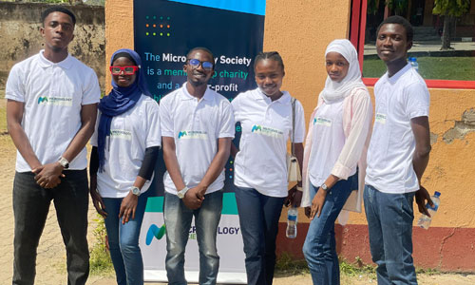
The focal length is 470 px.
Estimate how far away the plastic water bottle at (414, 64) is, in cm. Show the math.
Opposite edges: (412, 57), (416, 70)
Actual size ≈ 13.0 cm
Size in pixels = √((416 − 412)² + (70 − 57)²) = 14 px
Depth = focal length × actual size ÷ size in pixels = 470 × 13.0 ÷ 14 = 436.4 cm
